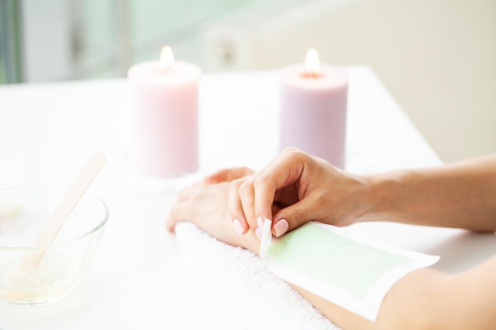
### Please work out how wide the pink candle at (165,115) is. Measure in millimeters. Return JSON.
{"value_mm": 70}

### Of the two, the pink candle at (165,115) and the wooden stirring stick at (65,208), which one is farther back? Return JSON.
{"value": "pink candle"}

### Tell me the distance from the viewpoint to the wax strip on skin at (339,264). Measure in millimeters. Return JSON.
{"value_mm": 943}

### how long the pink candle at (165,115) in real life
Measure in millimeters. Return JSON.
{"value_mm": 138}

